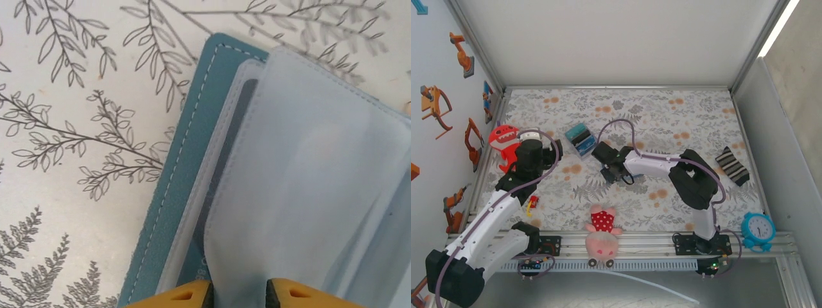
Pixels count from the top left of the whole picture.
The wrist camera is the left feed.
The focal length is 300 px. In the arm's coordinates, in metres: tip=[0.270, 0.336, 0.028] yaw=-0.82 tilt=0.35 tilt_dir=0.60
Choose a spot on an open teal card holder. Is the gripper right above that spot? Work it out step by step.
Open teal card holder: pixel (188, 153)
Spot straight below the gripper: (240, 294)
Gap right in the image ~ -0.016 m
Gap up in the image ~ 0.043 m
Image right, in the arm's axes = (cos(yaw), sin(yaw)) = (cos(-0.82), sin(-0.82)) = (0.682, -0.731)
Image up, in the arm's axes = (-sin(yaw), cos(yaw)) = (0.731, 0.682)
Move = gap right * image right + gap up * image up = -0.016 * (0.682, -0.731) + 0.043 * (0.731, 0.682) = (0.021, 0.041) m
Goal = tip + move = (0.270, 0.336) + (0.021, 0.041) = (0.291, 0.377) m
Distance to move = sqrt(0.021**2 + 0.041**2) = 0.046 m
Lined up (within 0.02 m)? 0.046 >= 0.02, so no
